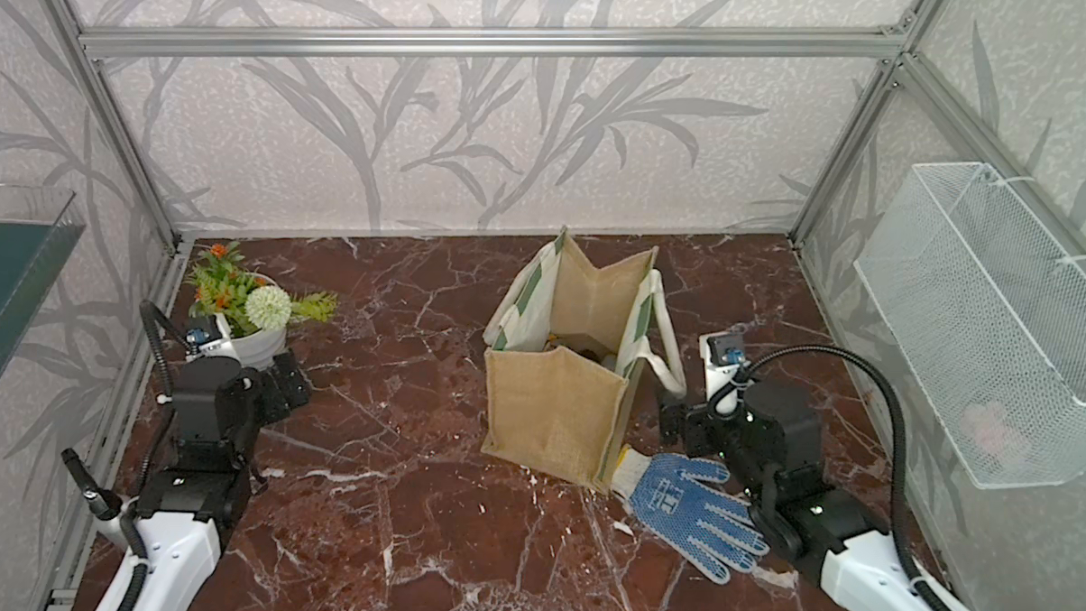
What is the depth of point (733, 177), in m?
1.192
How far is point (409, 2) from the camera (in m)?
0.939
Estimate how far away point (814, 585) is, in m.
0.582
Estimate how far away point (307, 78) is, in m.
1.028
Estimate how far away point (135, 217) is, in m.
1.177
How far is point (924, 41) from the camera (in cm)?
94.2
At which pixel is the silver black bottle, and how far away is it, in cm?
(92, 492), 74.5 cm
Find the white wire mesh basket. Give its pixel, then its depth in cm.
(998, 366), 80.6 cm
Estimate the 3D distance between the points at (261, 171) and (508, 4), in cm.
51.1
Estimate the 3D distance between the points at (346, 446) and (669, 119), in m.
0.732
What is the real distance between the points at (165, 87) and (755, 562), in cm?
109.0
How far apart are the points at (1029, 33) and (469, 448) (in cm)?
86.8
